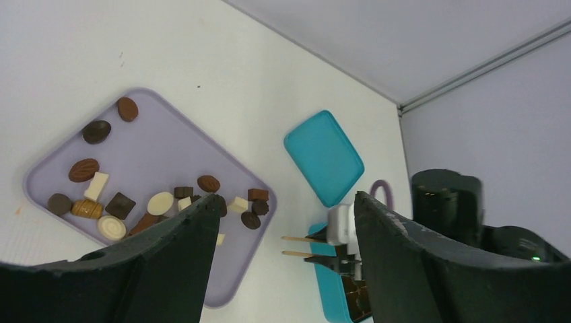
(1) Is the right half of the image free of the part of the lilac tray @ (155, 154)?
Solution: Yes.
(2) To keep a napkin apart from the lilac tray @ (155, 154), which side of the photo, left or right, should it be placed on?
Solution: Right.
